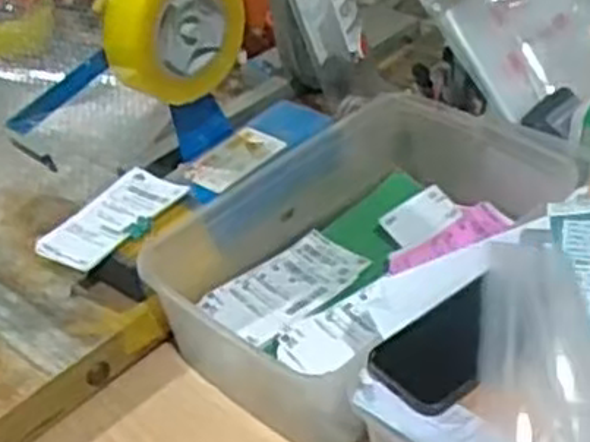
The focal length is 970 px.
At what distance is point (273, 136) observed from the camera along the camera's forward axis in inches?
38.94

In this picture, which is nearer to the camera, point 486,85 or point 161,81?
point 161,81

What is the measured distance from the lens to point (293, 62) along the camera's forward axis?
3.359 ft

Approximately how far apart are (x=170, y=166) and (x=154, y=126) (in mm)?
143

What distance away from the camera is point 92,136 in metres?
1.053

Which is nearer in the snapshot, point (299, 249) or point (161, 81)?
point (161, 81)

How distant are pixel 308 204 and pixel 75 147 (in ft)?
0.879

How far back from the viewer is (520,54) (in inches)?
37.80

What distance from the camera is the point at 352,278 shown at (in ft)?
2.970

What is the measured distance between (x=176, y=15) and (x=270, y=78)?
28.6 cm

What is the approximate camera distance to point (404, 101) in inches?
38.24

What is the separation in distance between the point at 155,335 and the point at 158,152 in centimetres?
21.4

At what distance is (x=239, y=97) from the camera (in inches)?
43.25

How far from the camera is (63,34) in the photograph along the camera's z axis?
1.242 meters

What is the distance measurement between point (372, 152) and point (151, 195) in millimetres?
228

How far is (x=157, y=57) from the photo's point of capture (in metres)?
0.821

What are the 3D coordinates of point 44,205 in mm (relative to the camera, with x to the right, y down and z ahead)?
(-255, -15, 1009)

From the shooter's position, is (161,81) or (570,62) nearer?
(161,81)

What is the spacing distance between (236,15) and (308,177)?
6.68 inches

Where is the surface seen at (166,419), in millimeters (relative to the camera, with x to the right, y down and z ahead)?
(-109, 169, 826)

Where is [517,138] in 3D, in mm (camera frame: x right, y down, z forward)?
(217, -80, 935)
